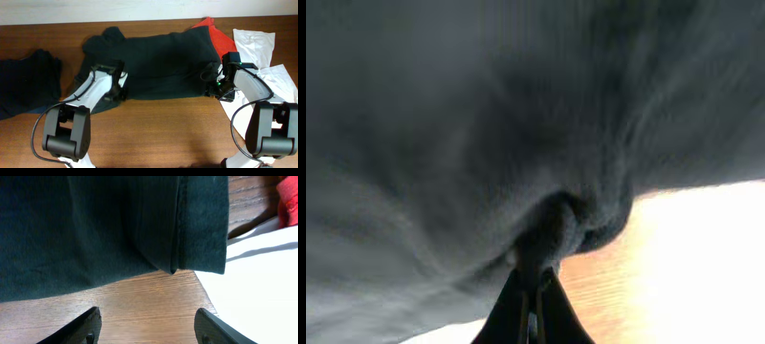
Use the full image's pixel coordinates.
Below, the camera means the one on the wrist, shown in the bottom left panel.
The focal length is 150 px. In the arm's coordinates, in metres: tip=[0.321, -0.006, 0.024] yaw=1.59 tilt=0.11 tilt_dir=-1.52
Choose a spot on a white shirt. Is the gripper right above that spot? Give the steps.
White shirt: at (260, 284)
Going straight down, the gripper lands at: (152, 284)
Offset right in the image ≈ 0.072 m
Offset up in the image ≈ 0.016 m
Image right, in the arm's axes = (cos(yaw), sin(yaw)) = (cos(1.59), sin(1.59)) = (-0.019, 1.000)
Image up, in the arm's axes = (-sin(yaw), cos(yaw)) = (-1.000, -0.019)
Move = offset right · image right + offset up · image up = 0.072 · (-0.019, 1.000) + 0.016 · (-1.000, -0.019) = (-0.017, 0.072) m
Goal = tip + move = (0.321, -0.006) + (-0.017, 0.072) = (0.304, 0.066) m
Distance to move = √((-0.017)² + 0.072²) = 0.074 m
Lined up (within 0.02 m)? 0.074 ≥ 0.02, so no
